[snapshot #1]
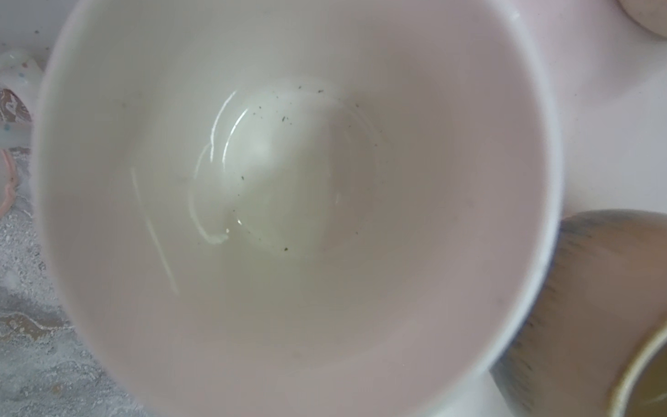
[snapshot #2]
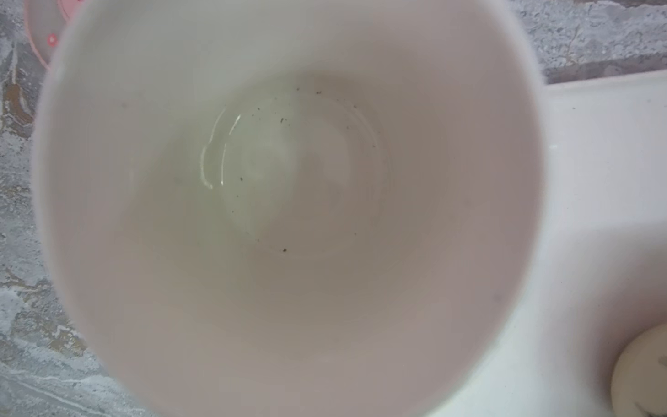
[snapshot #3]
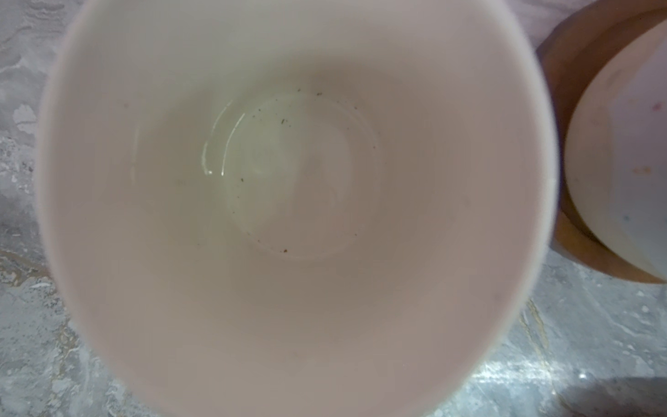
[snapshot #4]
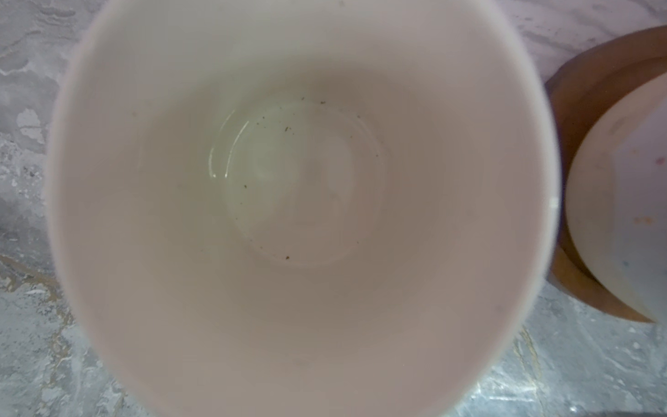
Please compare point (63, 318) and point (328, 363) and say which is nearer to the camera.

point (328, 363)

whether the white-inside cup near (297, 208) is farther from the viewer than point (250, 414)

yes

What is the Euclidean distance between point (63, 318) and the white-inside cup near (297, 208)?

roughly 5 inches

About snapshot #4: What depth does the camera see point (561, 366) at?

roughly 6 inches

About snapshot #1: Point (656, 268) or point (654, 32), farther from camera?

point (654, 32)

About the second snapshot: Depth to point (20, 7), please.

roughly 6 inches

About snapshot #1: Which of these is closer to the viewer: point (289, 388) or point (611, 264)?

point (289, 388)

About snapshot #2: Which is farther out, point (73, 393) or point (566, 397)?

point (566, 397)

